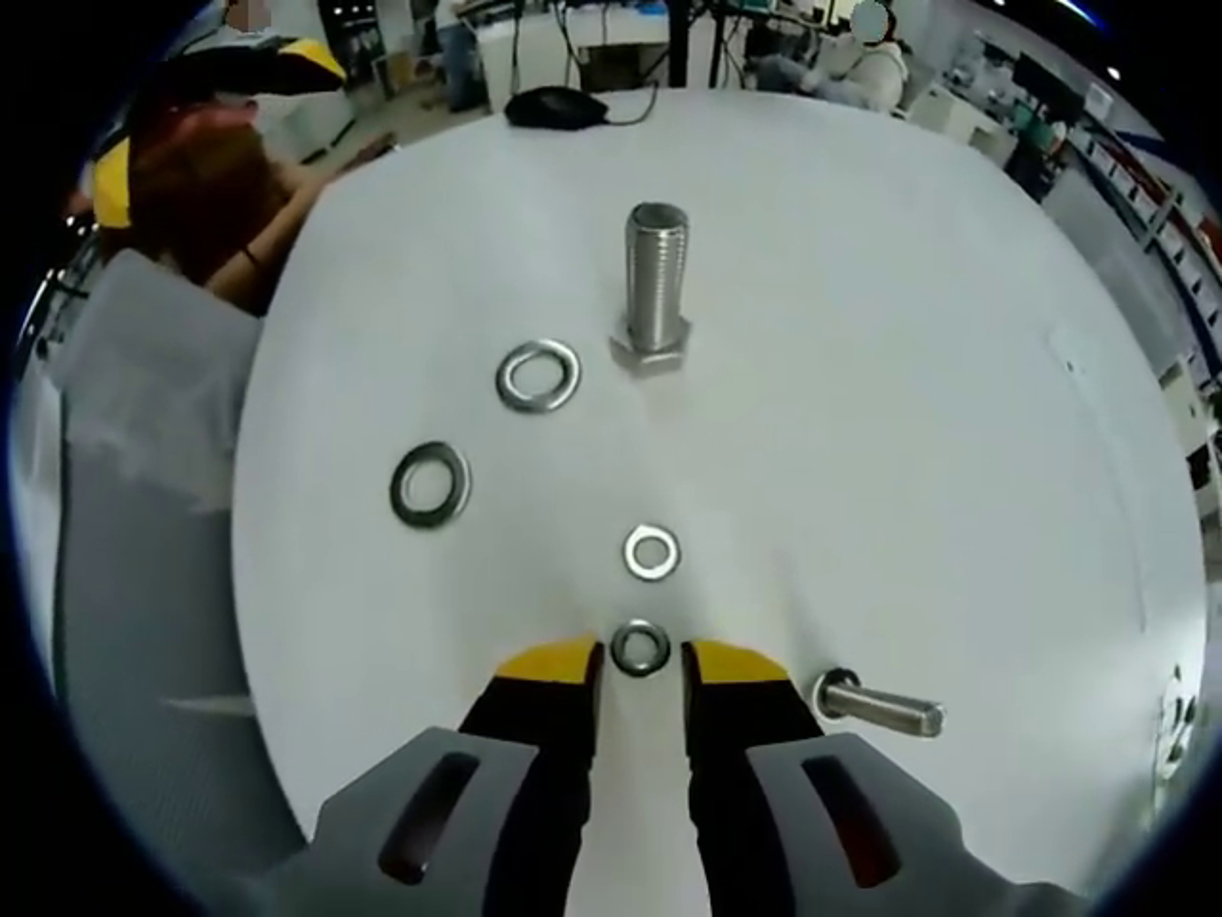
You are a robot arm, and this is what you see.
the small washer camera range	13.5cm
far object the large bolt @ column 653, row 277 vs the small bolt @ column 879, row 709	the large bolt
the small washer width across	1.9cm
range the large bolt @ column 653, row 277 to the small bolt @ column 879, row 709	14.4cm
